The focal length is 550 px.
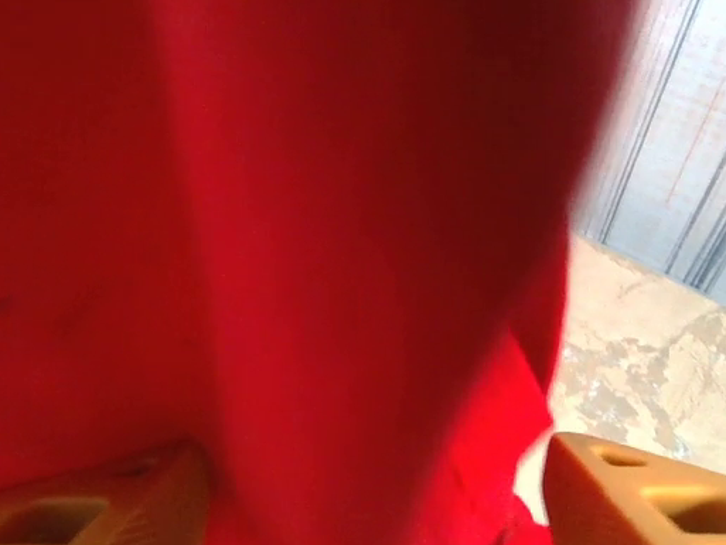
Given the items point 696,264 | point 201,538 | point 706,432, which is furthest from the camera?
point 696,264

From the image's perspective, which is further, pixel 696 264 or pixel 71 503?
pixel 696 264

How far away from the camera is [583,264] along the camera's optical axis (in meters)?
0.531

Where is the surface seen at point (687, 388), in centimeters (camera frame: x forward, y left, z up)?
(42.5, -25.2, -9.0)

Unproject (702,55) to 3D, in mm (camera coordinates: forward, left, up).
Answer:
(474, -299, 190)

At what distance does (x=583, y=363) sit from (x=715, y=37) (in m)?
0.302

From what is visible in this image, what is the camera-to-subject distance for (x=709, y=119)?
49.4cm

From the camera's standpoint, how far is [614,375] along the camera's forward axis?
43.3 centimetres

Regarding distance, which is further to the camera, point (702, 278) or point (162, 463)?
point (702, 278)

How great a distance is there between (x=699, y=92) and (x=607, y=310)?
0.216 m

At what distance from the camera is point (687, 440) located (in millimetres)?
392

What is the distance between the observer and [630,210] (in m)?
0.588

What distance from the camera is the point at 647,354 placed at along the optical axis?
0.450 m

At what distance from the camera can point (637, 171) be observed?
564mm

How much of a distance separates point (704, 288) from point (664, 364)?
0.598 feet

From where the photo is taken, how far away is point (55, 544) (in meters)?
0.074

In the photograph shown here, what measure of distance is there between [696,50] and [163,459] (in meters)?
0.556

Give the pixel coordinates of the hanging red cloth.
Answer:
(273, 207)
